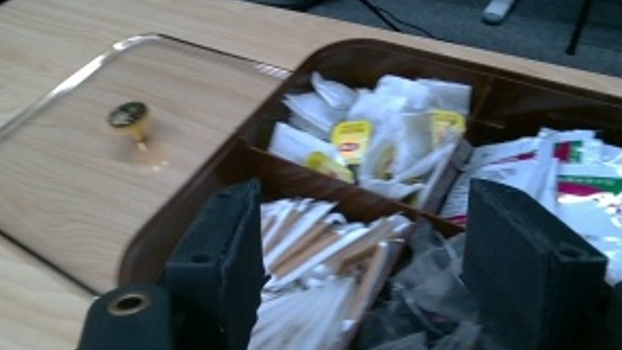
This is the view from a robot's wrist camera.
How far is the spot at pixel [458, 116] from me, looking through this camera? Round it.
33 cm

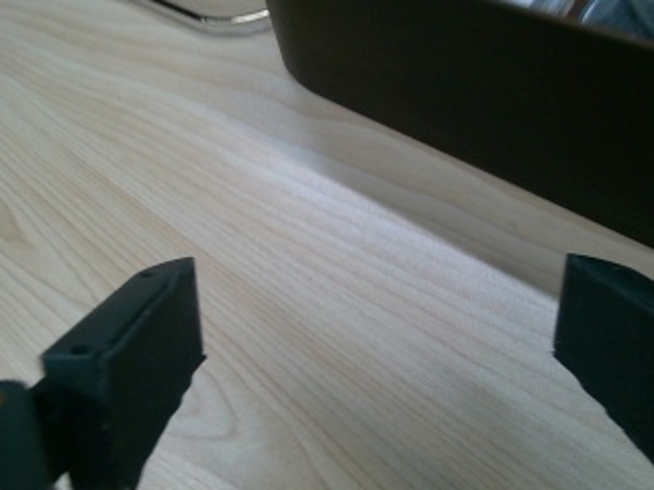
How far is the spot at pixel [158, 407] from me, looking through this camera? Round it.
8 cm

